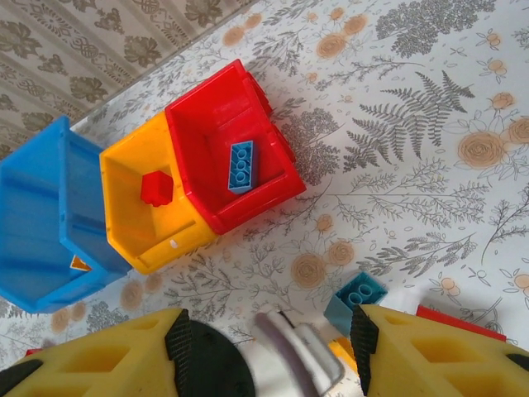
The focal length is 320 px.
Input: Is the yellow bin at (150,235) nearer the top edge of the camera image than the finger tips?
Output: Yes
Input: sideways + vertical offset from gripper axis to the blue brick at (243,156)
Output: 1.1 inches to the left, 2.2 inches down
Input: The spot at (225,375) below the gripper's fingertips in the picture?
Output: Yes
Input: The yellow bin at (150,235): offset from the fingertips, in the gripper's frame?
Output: 6.4 inches to the left, 6.6 inches down, 12.7 inches forward
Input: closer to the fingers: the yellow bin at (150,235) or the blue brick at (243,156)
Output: The blue brick
